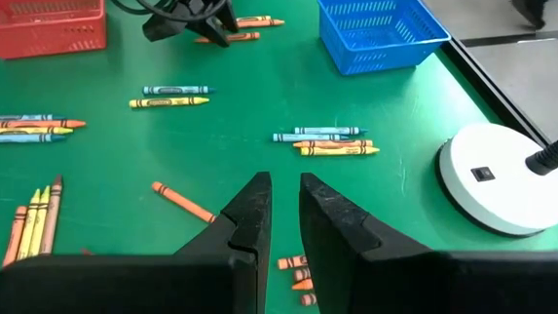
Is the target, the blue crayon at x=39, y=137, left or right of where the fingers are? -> left
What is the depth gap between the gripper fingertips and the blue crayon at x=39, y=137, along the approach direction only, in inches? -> 8.6 in
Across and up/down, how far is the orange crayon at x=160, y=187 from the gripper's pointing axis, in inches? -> 4.4 in to the left, 4.1 in down
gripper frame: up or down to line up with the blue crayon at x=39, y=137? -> down
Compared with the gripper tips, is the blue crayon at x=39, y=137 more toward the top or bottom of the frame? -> top
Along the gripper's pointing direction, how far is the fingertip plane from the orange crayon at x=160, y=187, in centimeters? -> 18.2 cm
